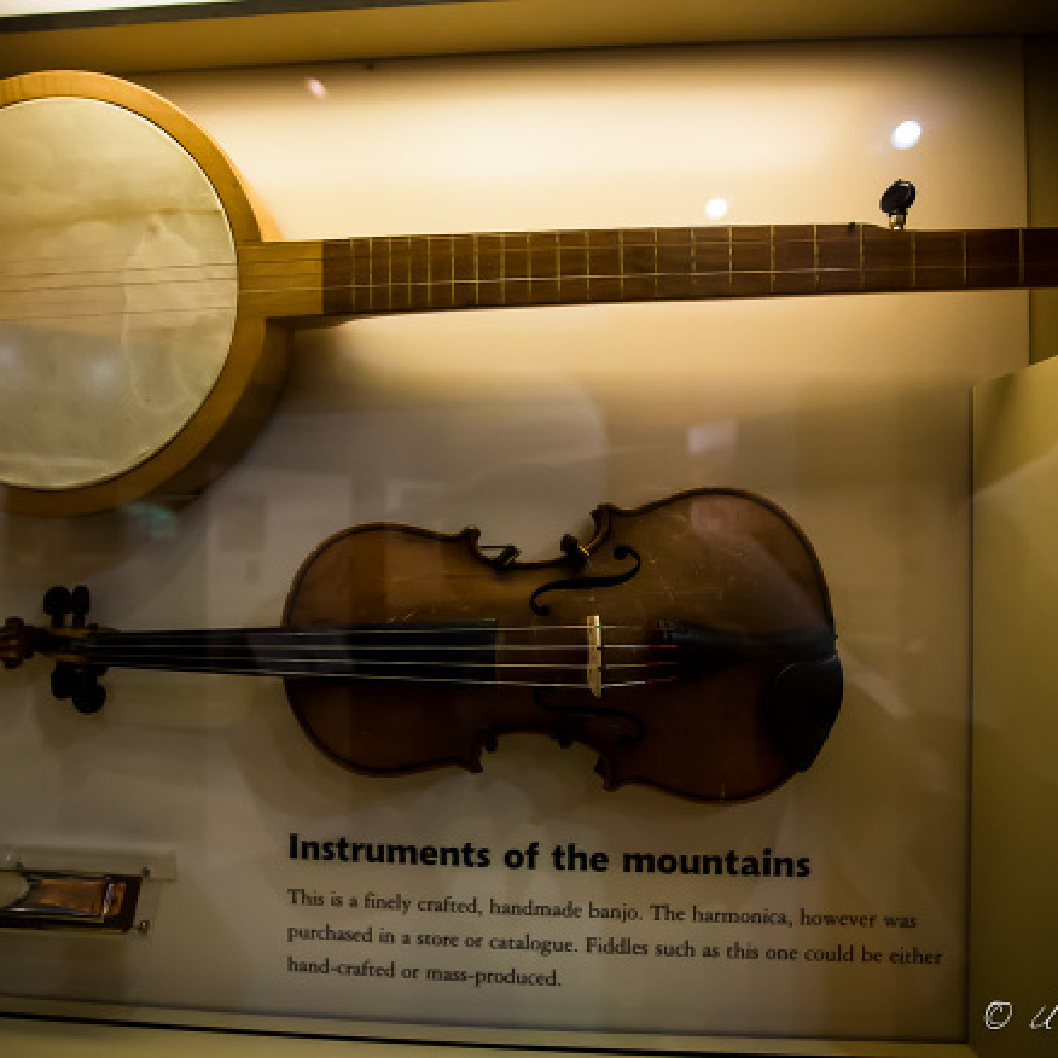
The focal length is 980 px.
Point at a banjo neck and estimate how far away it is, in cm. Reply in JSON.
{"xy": [663, 266], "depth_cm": 61.0}
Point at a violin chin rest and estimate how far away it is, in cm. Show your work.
Pixel: (803, 708)
Edge pixels: (791, 764), (820, 658)
Span in the image = sqrt((820 - 791)**2 + (764 - 658)**2) = 110 px
Actual span ~ 6.8 cm
Depth = focal length * actual span / span in the image = 980 * 6.8 / 110 = 60.6 cm
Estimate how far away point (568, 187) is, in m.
0.685
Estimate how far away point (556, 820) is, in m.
0.674
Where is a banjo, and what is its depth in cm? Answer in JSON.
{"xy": [179, 295], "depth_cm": 63.9}
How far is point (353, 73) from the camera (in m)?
0.698
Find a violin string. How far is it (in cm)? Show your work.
Pixel: (411, 679)
Edge pixels: (121, 665), (672, 679)
Span in the image = sqrt((672 - 121)**2 + (679 - 665)**2) = 551 px
Actual span ~ 33.5 cm
Depth = focal length * actual span / span in the image = 980 * 33.5 / 551 = 59.6 cm
